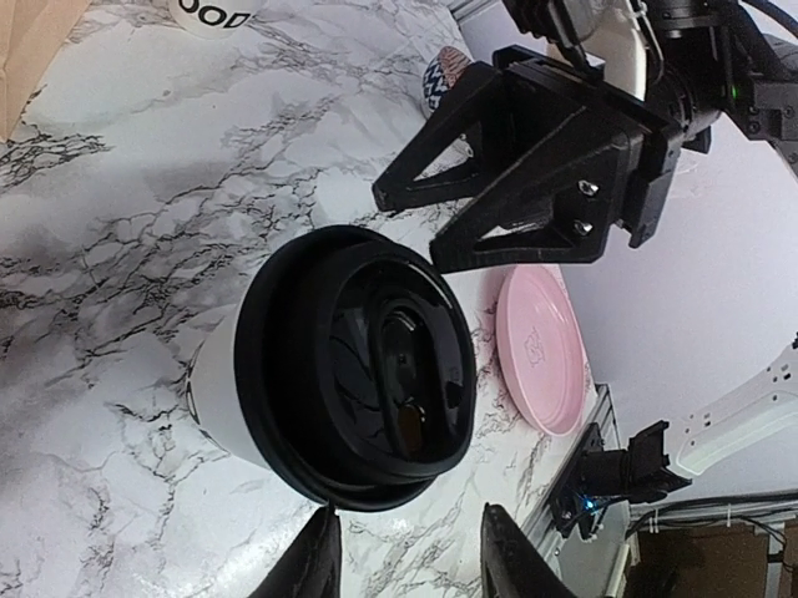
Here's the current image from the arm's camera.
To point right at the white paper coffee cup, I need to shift five inches to the left and seven inches up.
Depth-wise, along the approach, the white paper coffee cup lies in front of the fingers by eight inches.
